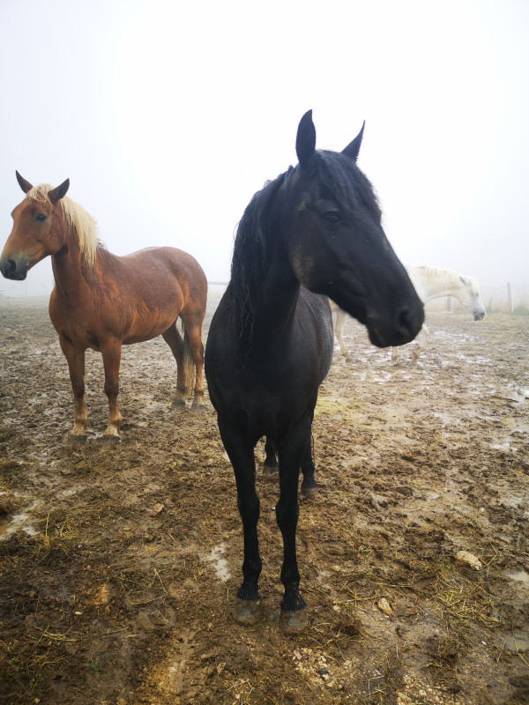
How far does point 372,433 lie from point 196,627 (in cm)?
293

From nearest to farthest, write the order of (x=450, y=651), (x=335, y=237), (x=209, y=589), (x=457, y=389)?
(x=335, y=237), (x=450, y=651), (x=209, y=589), (x=457, y=389)

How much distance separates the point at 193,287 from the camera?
201 inches

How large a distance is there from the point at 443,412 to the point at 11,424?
539 centimetres

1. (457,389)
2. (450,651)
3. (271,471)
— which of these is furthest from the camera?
(457,389)

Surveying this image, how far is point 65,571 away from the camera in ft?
7.33

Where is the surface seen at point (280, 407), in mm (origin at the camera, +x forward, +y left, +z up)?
(1825, -83, -281)

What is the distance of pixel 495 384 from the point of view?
5895mm

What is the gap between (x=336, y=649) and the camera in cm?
179

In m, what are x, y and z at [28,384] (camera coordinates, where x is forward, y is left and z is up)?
(5.39, 3.55, -0.48)

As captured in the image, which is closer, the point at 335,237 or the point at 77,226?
the point at 335,237

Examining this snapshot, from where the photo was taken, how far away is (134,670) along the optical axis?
1670 millimetres

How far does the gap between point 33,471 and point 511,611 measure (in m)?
3.76

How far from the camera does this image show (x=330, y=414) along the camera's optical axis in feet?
15.8

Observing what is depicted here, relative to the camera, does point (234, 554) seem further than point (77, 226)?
No

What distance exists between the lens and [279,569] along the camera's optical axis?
7.61ft

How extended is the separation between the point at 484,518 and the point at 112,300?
3926 millimetres

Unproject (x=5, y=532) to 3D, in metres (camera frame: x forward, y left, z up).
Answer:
(2.52, 1.82, -1.27)

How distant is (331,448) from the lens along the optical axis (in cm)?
388

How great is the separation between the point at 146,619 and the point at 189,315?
3.71 meters

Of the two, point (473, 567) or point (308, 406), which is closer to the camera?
point (308, 406)

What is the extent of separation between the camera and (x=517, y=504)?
2930 millimetres

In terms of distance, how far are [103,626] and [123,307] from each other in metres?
2.89
